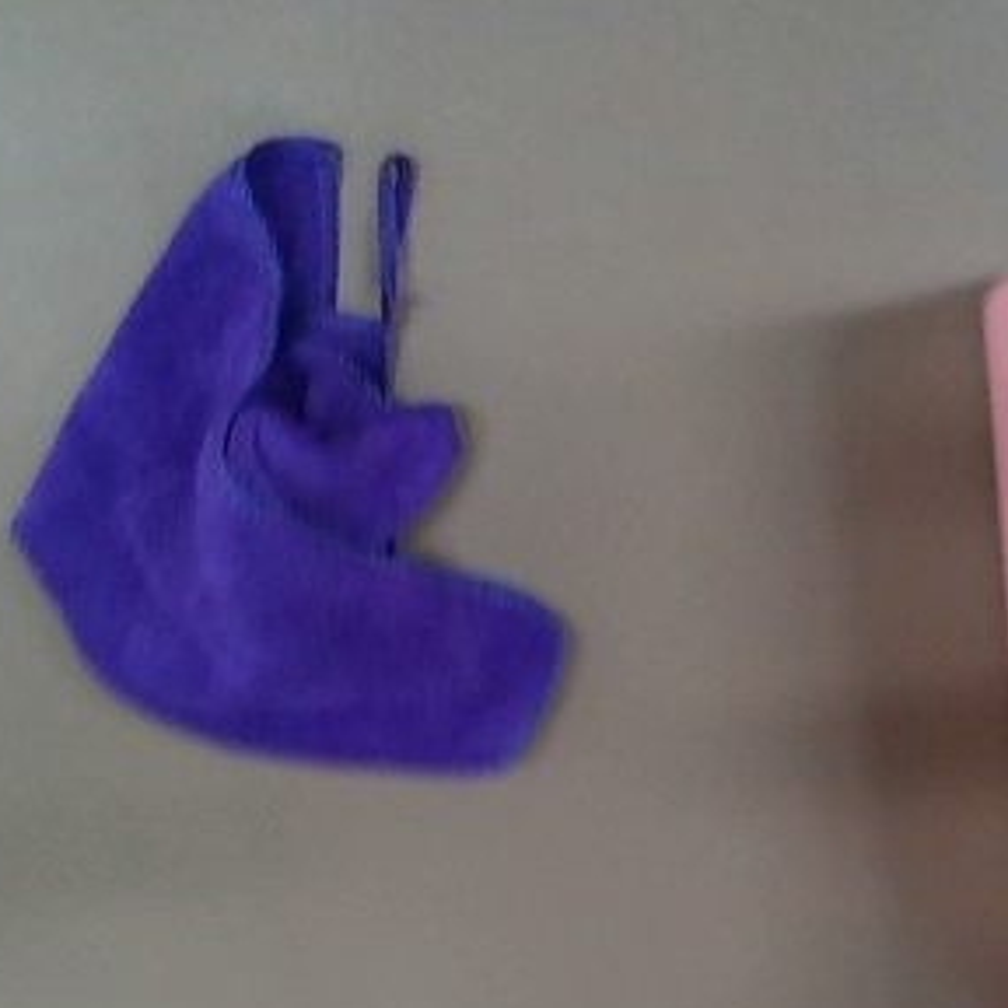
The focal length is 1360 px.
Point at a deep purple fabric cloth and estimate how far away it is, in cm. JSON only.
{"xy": [285, 526], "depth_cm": 38.2}
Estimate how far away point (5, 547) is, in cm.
43.2
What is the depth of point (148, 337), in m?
0.405
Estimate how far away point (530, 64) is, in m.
0.389
